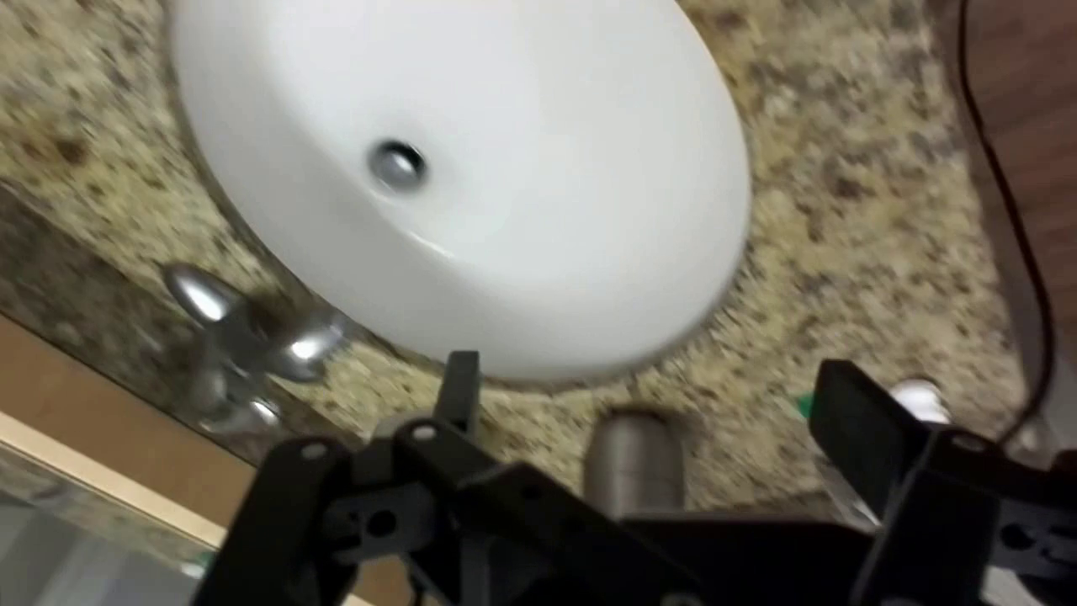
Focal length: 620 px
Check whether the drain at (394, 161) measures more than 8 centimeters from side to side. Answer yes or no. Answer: no
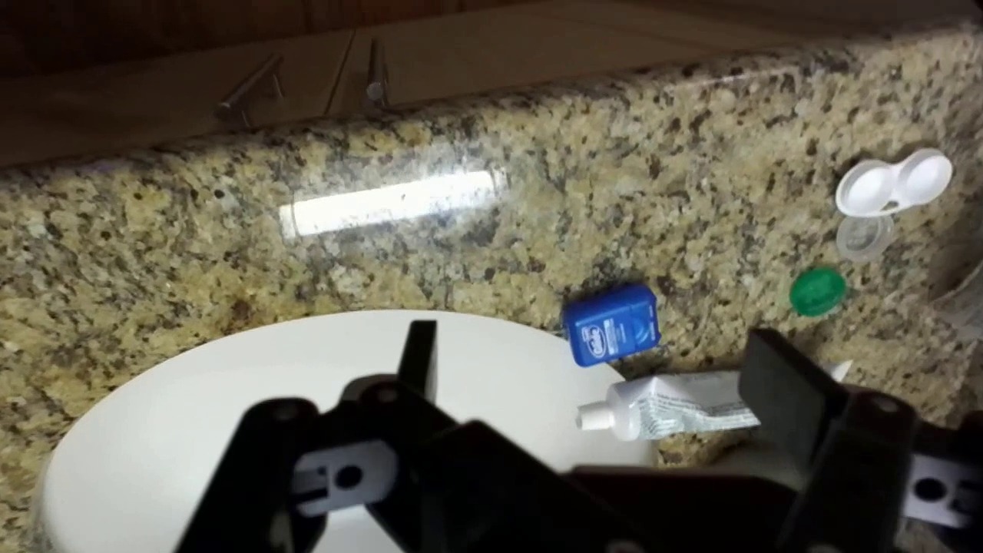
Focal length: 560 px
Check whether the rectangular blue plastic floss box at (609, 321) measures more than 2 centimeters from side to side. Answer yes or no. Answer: yes
